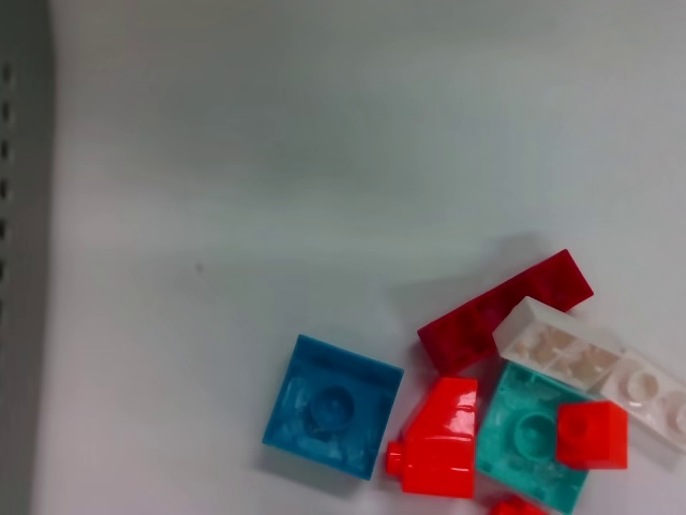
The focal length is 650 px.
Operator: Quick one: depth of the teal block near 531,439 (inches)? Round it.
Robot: 7in
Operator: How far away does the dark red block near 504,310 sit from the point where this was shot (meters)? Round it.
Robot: 0.19m
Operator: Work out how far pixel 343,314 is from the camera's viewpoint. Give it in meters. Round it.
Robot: 0.19m
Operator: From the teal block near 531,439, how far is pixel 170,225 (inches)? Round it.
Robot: 5in
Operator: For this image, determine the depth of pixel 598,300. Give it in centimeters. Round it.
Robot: 19cm
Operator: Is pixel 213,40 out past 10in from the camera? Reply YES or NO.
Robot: NO
